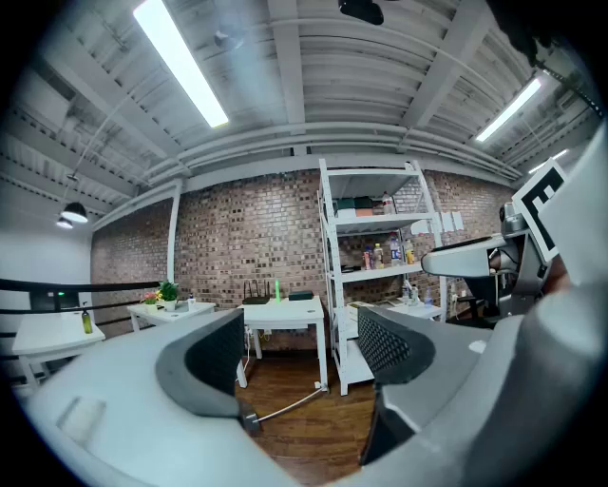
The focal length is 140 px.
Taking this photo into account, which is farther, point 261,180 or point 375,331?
point 261,180

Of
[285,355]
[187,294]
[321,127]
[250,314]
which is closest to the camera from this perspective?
[250,314]

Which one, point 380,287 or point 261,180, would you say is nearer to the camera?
point 380,287

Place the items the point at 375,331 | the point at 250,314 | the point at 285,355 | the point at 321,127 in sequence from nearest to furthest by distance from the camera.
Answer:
1. the point at 375,331
2. the point at 250,314
3. the point at 321,127
4. the point at 285,355

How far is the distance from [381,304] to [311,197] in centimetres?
140.9

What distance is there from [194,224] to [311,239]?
5.500 ft

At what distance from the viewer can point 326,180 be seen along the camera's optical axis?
108.5 cm

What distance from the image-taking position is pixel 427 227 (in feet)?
5.136

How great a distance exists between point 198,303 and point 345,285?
1.678 metres

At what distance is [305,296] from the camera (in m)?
1.427

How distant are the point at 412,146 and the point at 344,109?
106.8cm

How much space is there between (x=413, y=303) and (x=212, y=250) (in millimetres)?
2364

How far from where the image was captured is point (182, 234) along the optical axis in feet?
5.739

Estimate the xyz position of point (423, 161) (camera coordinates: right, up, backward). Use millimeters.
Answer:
(1979, 1345, -1806)

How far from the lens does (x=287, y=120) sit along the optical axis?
1541 millimetres

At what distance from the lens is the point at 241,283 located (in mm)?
1623

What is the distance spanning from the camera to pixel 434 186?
5.632ft

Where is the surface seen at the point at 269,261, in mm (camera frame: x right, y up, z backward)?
(-415, -229, -1651)

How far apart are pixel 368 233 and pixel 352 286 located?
2.134 ft

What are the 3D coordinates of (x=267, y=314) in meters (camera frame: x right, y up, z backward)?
(-0.299, -0.585, -1.063)

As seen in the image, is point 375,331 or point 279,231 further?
point 279,231

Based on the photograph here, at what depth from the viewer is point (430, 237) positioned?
154.8cm

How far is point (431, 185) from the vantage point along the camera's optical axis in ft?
5.646
